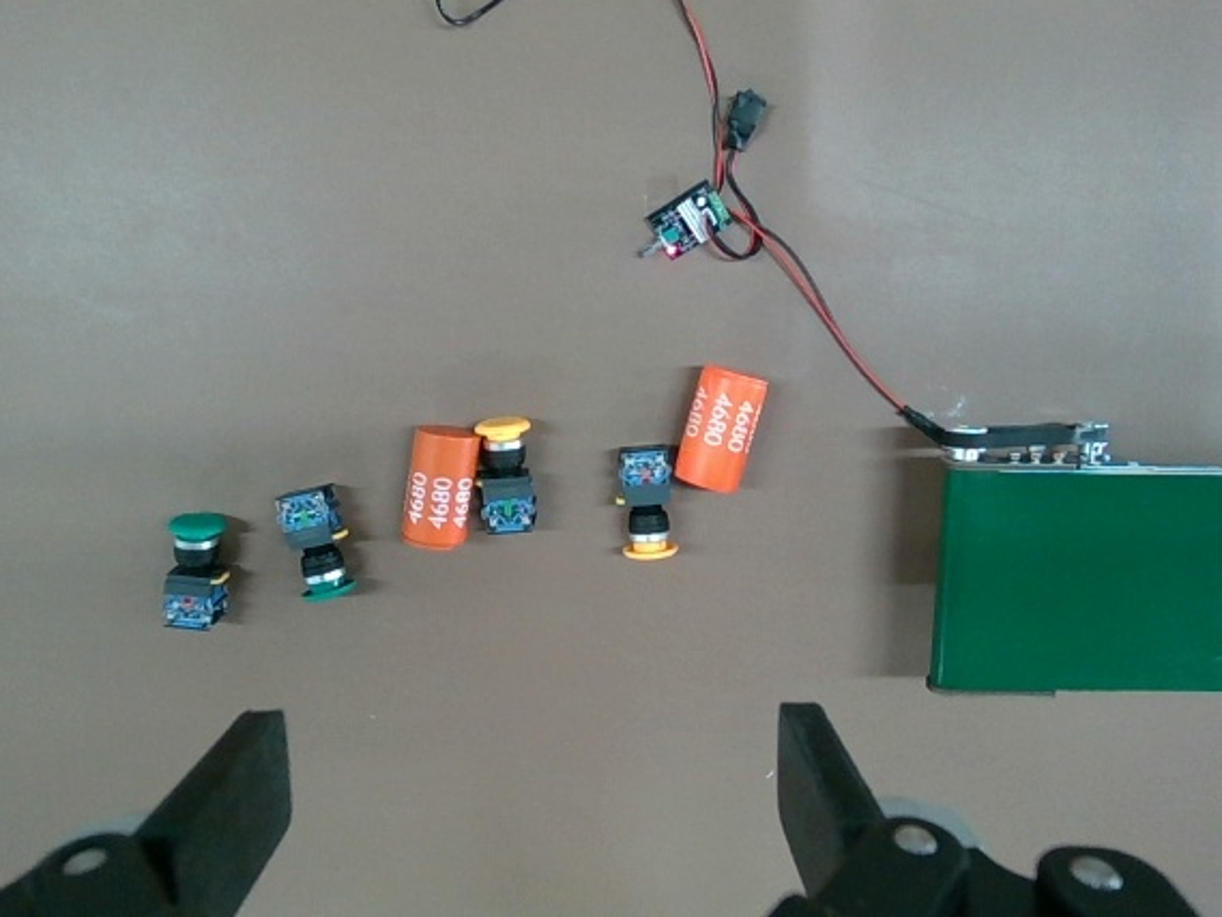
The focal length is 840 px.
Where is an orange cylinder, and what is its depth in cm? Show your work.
Pixel: (724, 413)
Opposite edges: (704, 486), (736, 372)
Apparent size = √((736 - 704)² + (486 - 372)²) = 118 px
Actual size ≈ 7.9 cm
Distance from the camera = focal length × actual size / apparent size = 840 × 7.9 / 118 = 56.2 cm
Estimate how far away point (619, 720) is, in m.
0.63
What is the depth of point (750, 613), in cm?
61.8
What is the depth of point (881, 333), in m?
0.59
